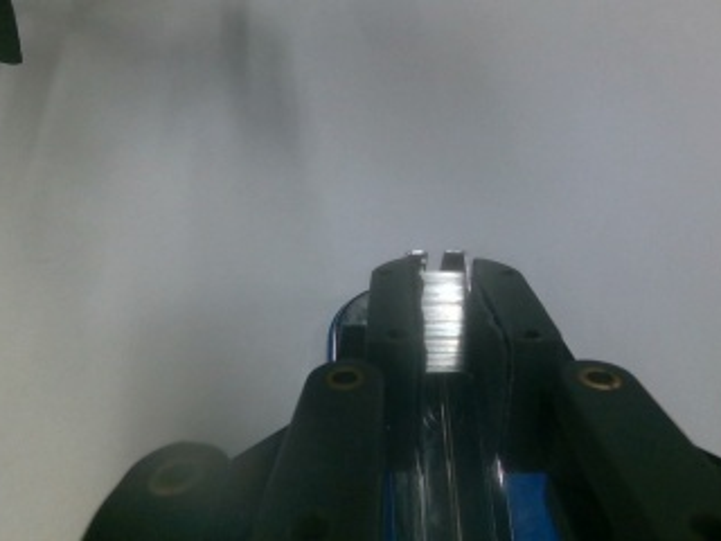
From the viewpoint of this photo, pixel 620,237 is 15.9cm away.
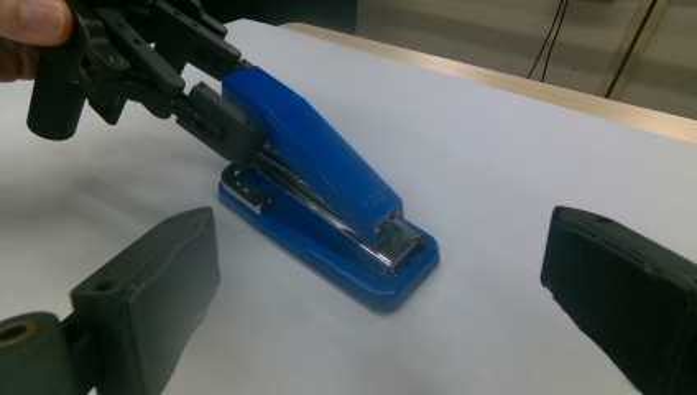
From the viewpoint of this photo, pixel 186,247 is 7.3cm away.
